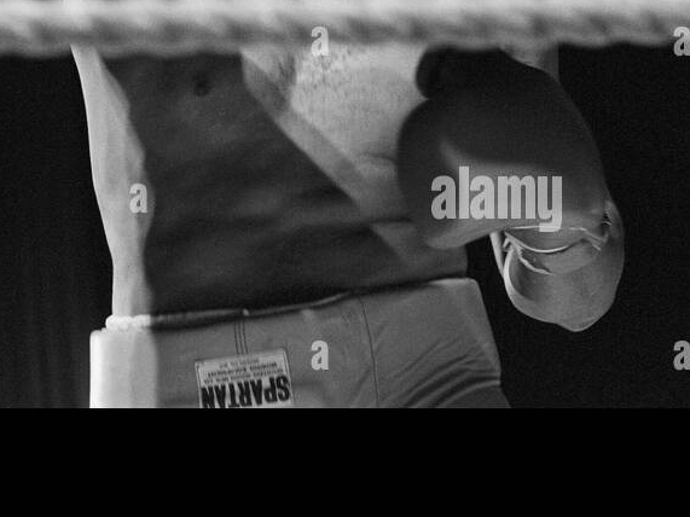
**Range to the boxer wearing headgear at pixel (329,126)? Measure in m. Number only.**
2.28

**From this vantage point, how far off is the white boxing trunks at pixel (306,354)? Measure in m. Number only.**
2.23

